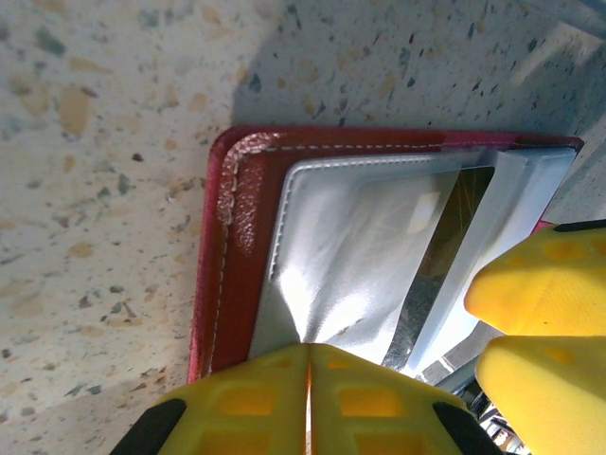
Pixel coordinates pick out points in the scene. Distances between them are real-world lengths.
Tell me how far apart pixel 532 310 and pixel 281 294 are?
0.085 metres

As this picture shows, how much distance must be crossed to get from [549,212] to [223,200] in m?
0.195

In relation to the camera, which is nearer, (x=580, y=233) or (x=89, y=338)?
(x=89, y=338)

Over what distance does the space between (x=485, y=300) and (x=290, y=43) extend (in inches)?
3.95

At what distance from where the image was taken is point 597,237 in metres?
0.113

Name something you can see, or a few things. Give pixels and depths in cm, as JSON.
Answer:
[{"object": "table", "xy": [103, 142], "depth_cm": 4.7}, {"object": "wallet", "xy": [240, 237], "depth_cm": 6.3}]

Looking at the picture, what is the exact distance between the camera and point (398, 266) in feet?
0.331

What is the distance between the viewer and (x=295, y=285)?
0.077 meters

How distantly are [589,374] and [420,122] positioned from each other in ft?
0.211

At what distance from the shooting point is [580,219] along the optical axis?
0.823 ft

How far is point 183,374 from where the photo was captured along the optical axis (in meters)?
0.080

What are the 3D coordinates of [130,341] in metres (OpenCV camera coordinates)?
(-0.031, 0.021, 0.066)

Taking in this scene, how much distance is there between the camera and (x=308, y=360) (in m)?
0.079

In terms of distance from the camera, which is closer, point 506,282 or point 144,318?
point 144,318

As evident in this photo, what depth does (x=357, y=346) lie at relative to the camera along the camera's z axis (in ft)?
0.362

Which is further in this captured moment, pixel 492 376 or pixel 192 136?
pixel 492 376

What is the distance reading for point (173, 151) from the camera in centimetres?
5.3

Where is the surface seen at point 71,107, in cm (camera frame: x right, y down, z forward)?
(-2.7, -1.4, 4.3)
